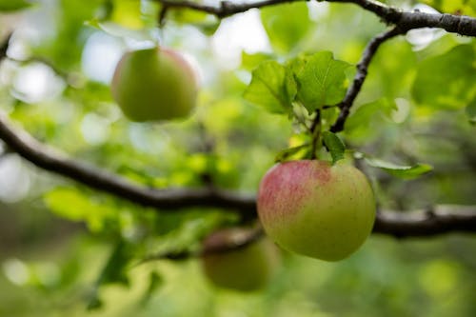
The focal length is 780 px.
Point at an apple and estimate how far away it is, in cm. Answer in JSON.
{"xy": [317, 208], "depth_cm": 44.3}
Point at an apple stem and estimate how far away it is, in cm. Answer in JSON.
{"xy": [315, 134], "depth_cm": 48.2}
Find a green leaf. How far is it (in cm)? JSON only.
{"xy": [80, 208], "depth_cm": 73.4}
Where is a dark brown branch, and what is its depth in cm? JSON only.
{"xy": [361, 76], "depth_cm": 45.9}
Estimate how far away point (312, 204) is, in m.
0.443
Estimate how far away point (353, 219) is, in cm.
44.5
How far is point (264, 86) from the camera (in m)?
0.480
